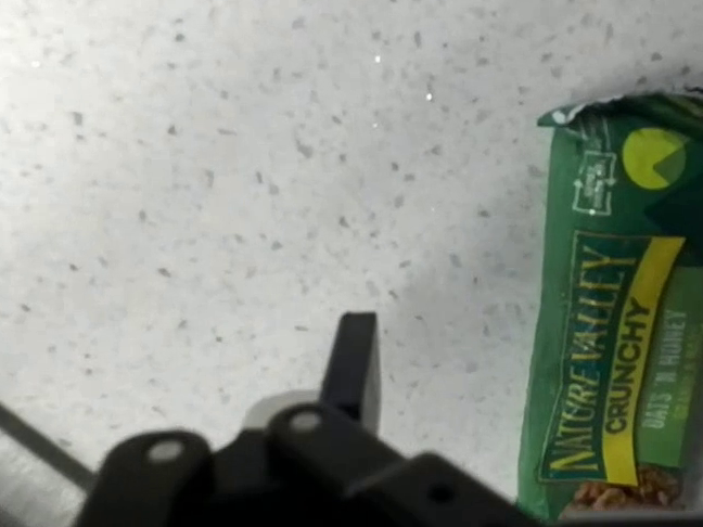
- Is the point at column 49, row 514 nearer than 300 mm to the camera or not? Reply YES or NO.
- YES
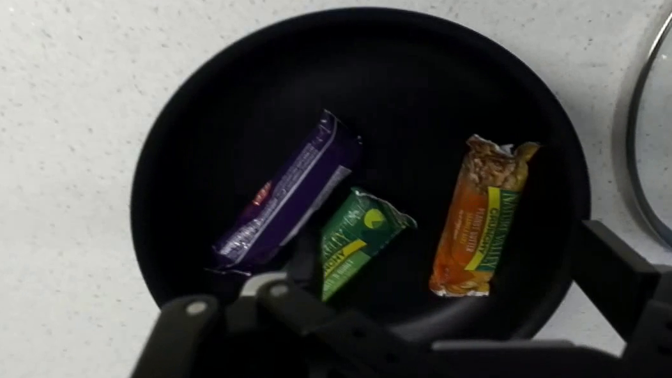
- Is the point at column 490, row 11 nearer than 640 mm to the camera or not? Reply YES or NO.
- YES
